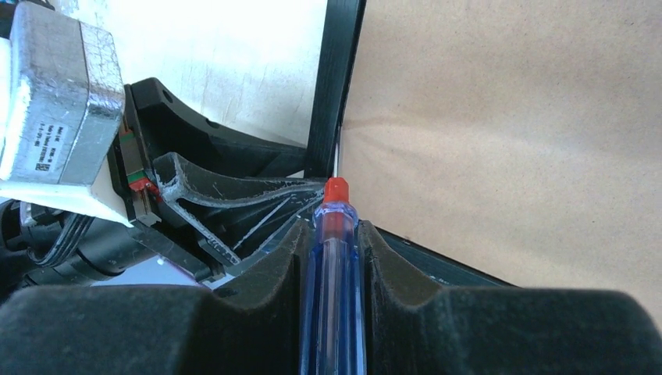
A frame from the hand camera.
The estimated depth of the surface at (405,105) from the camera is 7.7 inches.
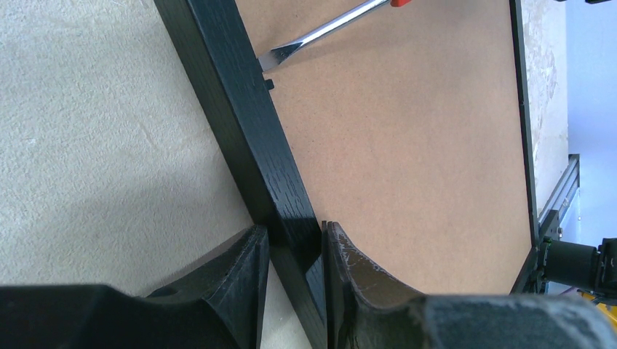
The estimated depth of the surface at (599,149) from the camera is 23.9 inches.
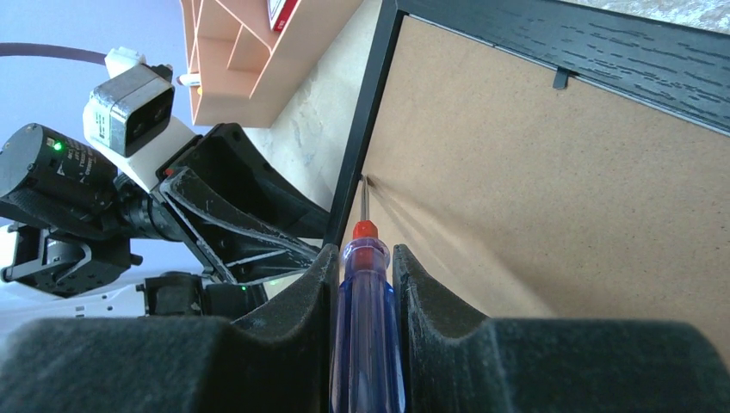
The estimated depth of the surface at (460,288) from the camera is 6.8 inches.
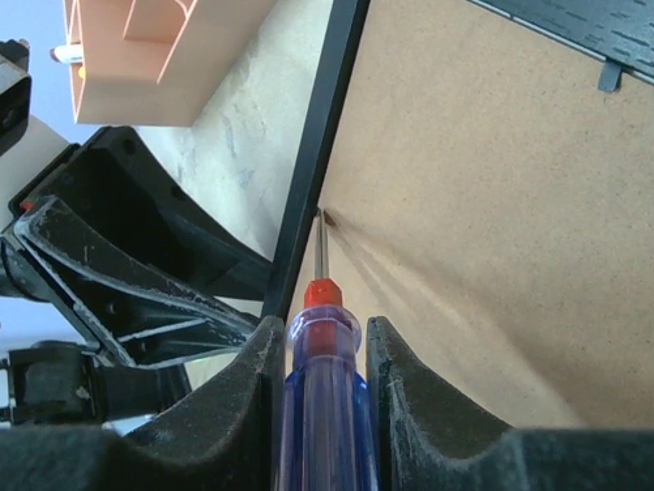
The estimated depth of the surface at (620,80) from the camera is 4.8 inches.
